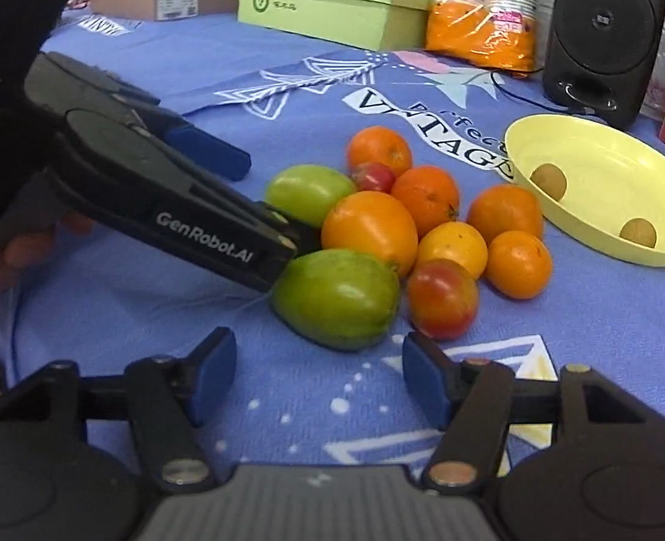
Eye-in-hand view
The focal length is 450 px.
Between the spot at column 157, row 295 and the spot at column 419, row 60, the one that lies farther from the camera is the spot at column 419, row 60.
Relative to the camera, the spot at column 254, row 403 sits at a depth of six inches.
Comparing the spot at column 446, row 33 with the spot at column 397, row 408, the object at greater depth is the spot at column 446, row 33.
